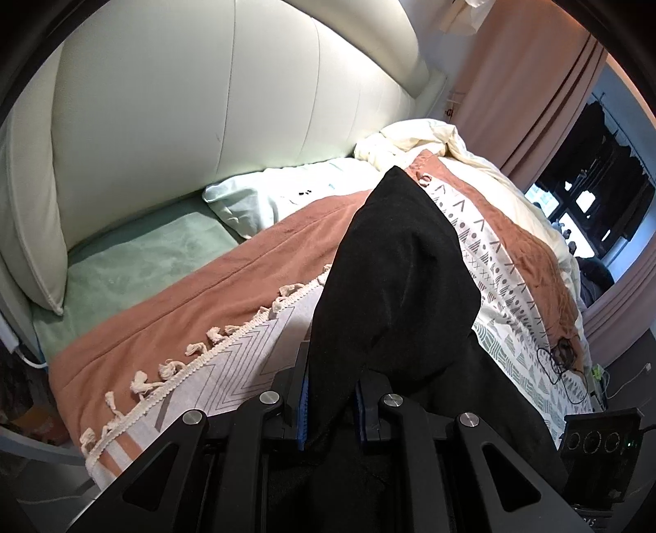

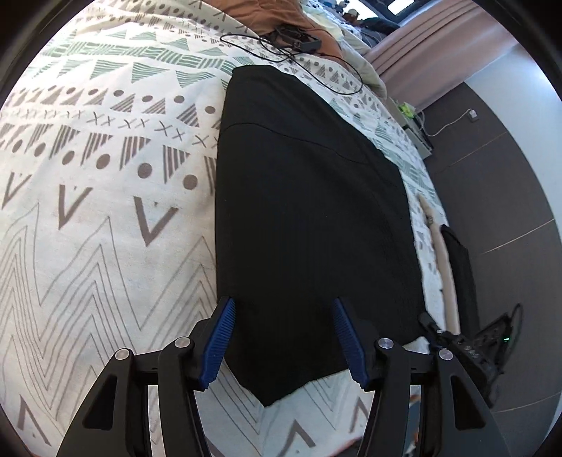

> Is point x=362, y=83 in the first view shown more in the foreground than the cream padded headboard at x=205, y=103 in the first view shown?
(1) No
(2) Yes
1
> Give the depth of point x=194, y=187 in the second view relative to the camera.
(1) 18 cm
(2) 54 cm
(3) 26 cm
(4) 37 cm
1
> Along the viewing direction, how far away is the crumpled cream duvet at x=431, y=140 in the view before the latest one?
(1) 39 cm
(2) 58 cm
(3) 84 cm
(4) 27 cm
3
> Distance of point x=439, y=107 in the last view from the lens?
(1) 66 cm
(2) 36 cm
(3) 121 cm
3
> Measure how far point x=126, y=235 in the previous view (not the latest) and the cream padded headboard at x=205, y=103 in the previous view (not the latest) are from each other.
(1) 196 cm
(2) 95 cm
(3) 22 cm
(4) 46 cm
3
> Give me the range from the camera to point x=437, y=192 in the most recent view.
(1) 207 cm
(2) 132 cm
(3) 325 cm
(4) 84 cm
2
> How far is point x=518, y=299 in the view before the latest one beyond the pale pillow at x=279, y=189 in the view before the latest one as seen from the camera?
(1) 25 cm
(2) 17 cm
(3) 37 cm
1
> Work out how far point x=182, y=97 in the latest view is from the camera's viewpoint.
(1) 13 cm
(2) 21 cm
2
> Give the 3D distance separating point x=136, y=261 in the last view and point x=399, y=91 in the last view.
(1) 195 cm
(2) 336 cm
1
